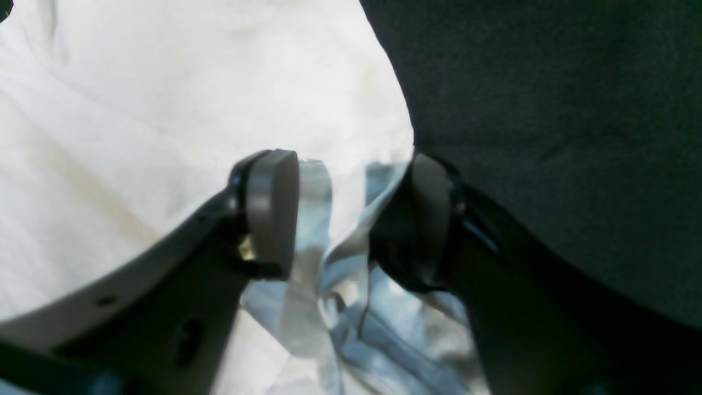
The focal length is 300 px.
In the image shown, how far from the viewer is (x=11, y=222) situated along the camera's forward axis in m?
0.17

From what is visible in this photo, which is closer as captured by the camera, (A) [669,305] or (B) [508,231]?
(B) [508,231]

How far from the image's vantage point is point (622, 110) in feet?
0.45

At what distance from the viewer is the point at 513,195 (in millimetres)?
149

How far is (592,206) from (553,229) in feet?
0.07

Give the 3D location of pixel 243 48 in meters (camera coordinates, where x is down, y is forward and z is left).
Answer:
(-0.068, 0.136, 0.049)

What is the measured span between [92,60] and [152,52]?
0.112 feet

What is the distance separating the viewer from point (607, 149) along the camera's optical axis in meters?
0.14

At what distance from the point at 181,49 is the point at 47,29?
0.07m

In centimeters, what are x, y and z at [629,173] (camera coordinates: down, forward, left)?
(-1.2, 14.2, -13.3)

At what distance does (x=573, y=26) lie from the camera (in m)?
0.13

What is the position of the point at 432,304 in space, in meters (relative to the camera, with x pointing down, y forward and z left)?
(0.051, 0.142, -0.038)

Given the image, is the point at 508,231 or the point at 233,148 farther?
the point at 233,148

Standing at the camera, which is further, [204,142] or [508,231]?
[204,142]

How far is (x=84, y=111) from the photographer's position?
0.15m

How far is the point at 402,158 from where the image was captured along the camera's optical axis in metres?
0.13

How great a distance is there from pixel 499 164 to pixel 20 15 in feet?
0.83

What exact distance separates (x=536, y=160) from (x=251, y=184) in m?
0.13

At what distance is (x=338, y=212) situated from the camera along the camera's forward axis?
0.13 metres

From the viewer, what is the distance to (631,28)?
0.13m

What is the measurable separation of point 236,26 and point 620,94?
7.08 inches
